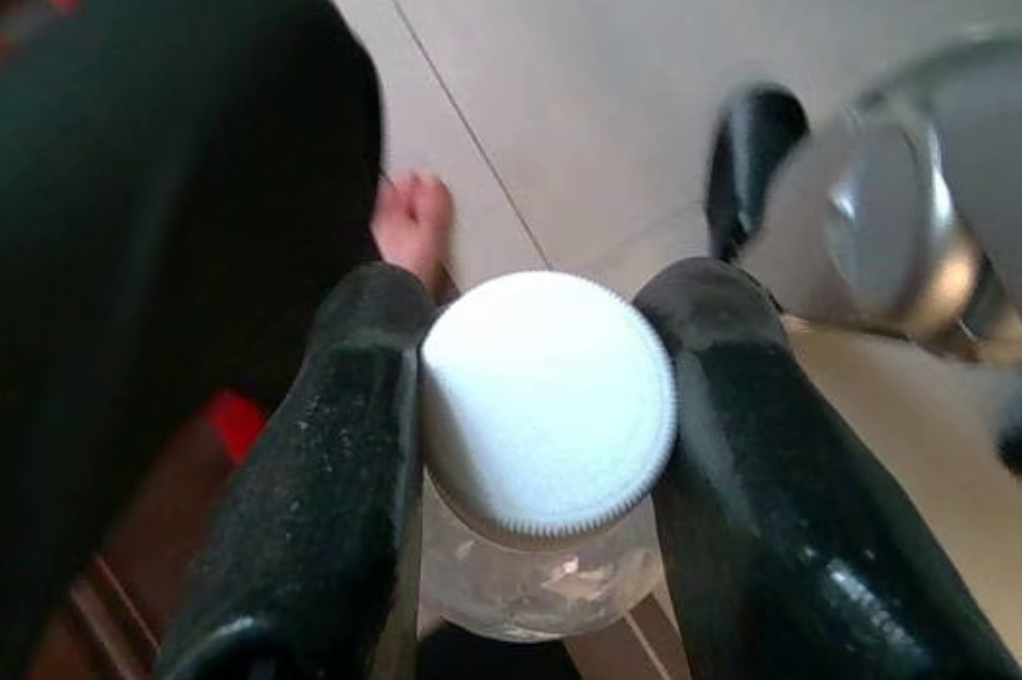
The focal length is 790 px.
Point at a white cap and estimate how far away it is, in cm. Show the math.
Position in the image: (550, 387)
Endpoints: (548, 273), (548, 546)
Size in pixels = 546 - 273 = 273 px
Actual size ~ 2.8 cm
Depth = focal length * actual size / size in pixels = 790 * 2.8 / 273 = 8.1 cm
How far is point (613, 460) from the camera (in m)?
0.08
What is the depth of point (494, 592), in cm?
11.6
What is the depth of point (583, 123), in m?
0.64
